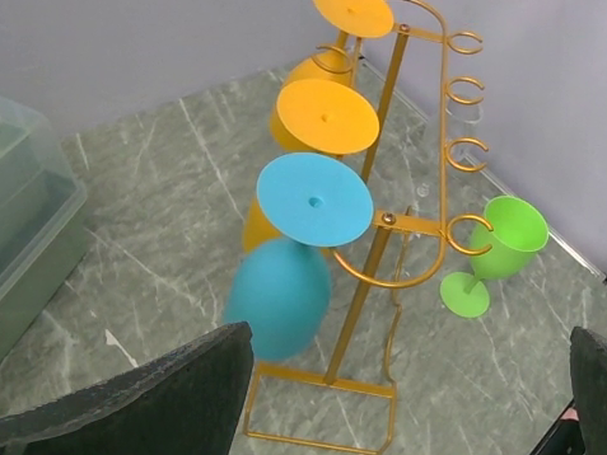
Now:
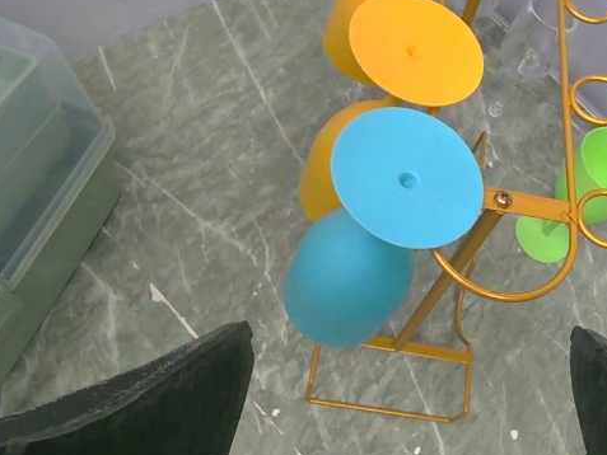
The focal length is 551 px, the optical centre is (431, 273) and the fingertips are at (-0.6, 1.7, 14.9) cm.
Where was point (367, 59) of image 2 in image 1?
[290, 121]
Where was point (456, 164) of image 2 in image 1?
[351, 191]
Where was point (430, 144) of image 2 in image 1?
[333, 177]
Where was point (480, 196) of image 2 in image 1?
[370, 214]
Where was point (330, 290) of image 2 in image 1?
[260, 302]
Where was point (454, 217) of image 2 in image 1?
[350, 227]
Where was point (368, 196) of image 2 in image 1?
[285, 211]
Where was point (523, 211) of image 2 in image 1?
[404, 227]
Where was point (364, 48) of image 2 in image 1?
[288, 115]
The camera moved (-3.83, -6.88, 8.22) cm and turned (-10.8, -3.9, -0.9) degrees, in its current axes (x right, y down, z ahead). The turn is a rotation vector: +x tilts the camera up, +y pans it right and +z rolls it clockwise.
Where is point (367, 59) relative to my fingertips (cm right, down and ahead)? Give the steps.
Same point in image 1: (290, 121)
Lens distortion: small
Without the rotation = (290, 121) rotated by (10.8, 3.9, 0.9) degrees = (324, 3)
Shift in y = 3 - 59 = -56 px
Pixels from centre = 3 - 273 = -270 px
Depth = (focal length · move down - pixels from centre · move ahead) / shift = (551 · (-6.88) - (-270) · 8.22) / (-56) = (-3790.88 - (-2219.4)) / (-56) = -1571.48 / (-56) = 28.1 cm
Right of the camera = (x - centre x) · depth / focal length = (367 - 431) · 28.1 / 551 = -3.3 cm
Down from the camera = (y - centre y) · depth / focal length = (59 - 273) · 28.1 / 551 = -10.9 cm
Offset = (right, down, depth) - fingertips = (-3.3, -10.9, 28.1) - (-0.6, 1.7, 14.9) = (-2.7, -12.6, 13.2) cm
Is that point where the fingertips would close? no
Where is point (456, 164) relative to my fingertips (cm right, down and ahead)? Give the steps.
Same point in image 1: (351, 191)
Lens distortion: small
Without the rotation = (351, 191) rotated by (10.8, 3.9, 0.9) degrees = (388, 80)
Shift in y = 80 - 164 = -84 px
Pixels from centre = 80 - 273 = -193 px
Depth = (focal length · move down - pixels from centre · move ahead) / shift = (551 · (-6.88) - (-193) · 8.22) / (-84) = (-3790.88 - (-1586.46)) / (-84) = -2204.42 / (-84) = 26.2 cm
Right of the camera = (x - centre x) · depth / focal length = (456 - 431) · 26.2 / 551 = 1.2 cm
Down from the camera = (y - centre y) · depth / focal length = (164 - 273) · 26.2 / 551 = -5.2 cm
Offset = (right, down, depth) - fingertips = (1.2, -5.2, 26.2) - (-0.6, 1.7, 14.9) = (1.8, -6.9, 11.3) cm
Is that point where the fingertips would close? no
